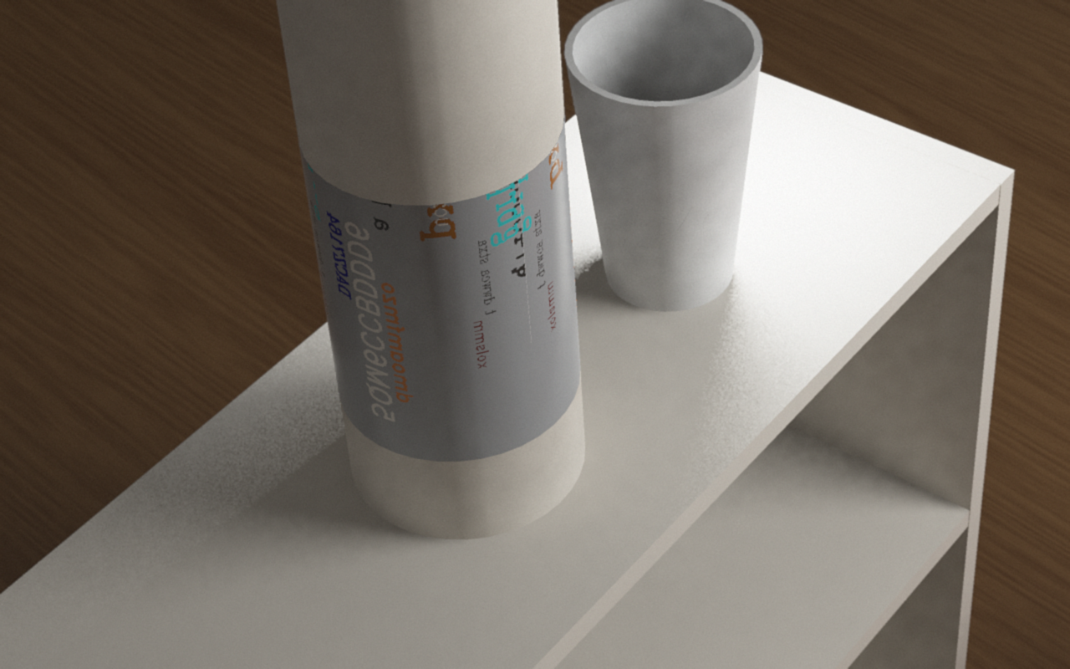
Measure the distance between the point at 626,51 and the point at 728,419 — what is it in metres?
0.150

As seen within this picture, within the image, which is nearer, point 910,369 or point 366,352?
point 366,352

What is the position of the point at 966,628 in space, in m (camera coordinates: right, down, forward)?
(0.217, 0.148, 1.172)

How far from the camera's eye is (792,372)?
35.28 inches

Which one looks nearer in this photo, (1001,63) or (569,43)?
(569,43)

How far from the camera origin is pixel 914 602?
1.173m

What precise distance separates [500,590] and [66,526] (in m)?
0.660

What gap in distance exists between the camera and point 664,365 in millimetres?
903

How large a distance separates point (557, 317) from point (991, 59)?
99.9cm

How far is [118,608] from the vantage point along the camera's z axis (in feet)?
2.712

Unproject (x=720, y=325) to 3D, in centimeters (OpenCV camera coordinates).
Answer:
(7.3, -0.3, 91.8)

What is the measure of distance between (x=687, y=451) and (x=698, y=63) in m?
0.156

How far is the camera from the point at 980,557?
4.460 feet

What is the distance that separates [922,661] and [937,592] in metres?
0.056

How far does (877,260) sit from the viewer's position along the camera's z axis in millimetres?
942

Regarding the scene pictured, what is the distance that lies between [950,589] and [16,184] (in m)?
0.819

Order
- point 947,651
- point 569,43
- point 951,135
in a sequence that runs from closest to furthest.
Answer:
1. point 569,43
2. point 947,651
3. point 951,135

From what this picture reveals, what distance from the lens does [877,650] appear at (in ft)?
3.987

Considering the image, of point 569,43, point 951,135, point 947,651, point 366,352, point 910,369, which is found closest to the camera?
point 366,352

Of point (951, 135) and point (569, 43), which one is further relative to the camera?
point (951, 135)

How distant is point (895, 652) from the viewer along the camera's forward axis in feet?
3.958

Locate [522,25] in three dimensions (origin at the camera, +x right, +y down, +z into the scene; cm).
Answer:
(-0.4, -9.4, 71.1)

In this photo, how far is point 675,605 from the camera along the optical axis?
1072 millimetres
